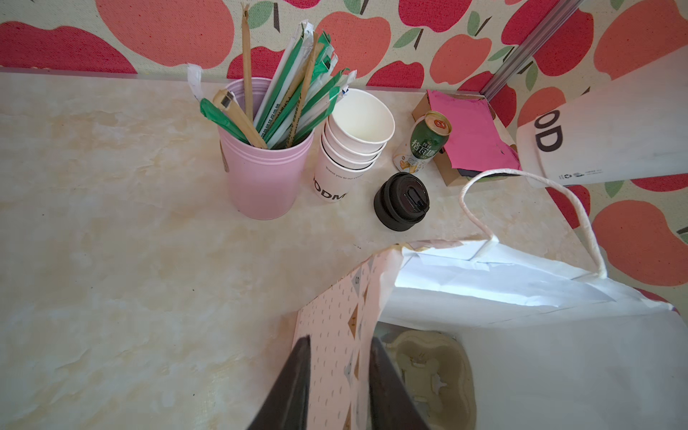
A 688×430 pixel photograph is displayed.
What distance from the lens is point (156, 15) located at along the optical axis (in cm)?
38.5

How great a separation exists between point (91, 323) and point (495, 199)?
0.729 meters

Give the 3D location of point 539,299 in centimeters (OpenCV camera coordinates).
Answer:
(15.9, 6.6, 19.0)

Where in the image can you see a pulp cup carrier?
(432, 368)

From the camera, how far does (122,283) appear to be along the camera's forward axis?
291 mm

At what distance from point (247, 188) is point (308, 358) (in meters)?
0.262

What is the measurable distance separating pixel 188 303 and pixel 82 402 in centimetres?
11.6

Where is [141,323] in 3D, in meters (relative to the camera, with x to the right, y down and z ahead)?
(-0.231, 0.124, 0.281)

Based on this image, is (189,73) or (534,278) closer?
(534,278)

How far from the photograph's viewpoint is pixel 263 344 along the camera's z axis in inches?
12.16

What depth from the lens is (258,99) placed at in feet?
0.978

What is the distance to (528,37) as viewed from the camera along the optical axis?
26.71 inches

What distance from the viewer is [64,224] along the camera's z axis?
11.77 inches

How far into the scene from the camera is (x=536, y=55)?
26.95 inches

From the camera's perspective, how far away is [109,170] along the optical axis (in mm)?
341

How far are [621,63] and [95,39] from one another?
1.046 meters

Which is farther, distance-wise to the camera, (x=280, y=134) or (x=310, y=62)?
(x=280, y=134)

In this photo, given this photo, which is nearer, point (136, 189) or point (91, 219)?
point (91, 219)
